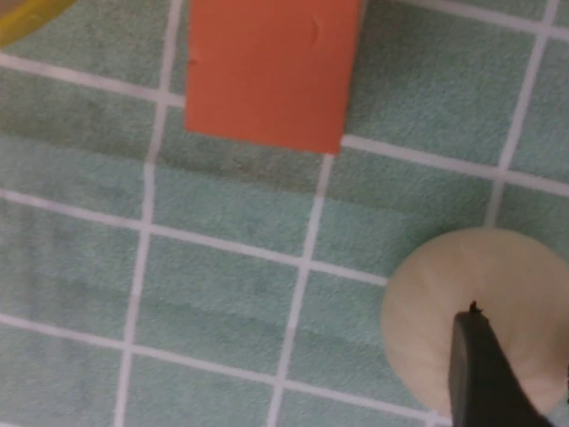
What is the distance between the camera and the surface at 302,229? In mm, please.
160 mm or so.
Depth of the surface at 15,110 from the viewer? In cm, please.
The surface at 15,110 sits about 16.4 cm away.
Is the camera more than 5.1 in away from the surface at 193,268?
Yep.
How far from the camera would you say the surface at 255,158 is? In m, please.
0.158 m from the camera.
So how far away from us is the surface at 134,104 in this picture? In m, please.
It's roughly 0.160 m from the lens.
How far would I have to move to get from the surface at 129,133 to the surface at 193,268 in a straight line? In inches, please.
I'd say 1.7 in.
